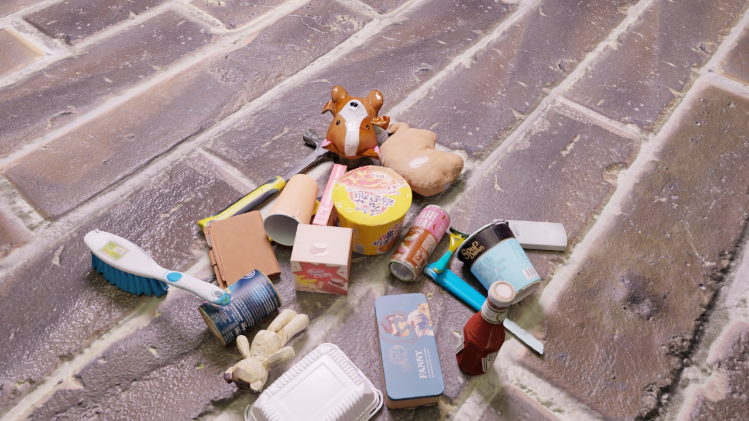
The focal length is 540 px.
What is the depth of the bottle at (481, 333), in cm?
76.8
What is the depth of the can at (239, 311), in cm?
85.2
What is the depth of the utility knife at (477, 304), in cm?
89.9
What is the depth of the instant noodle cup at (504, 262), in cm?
90.8
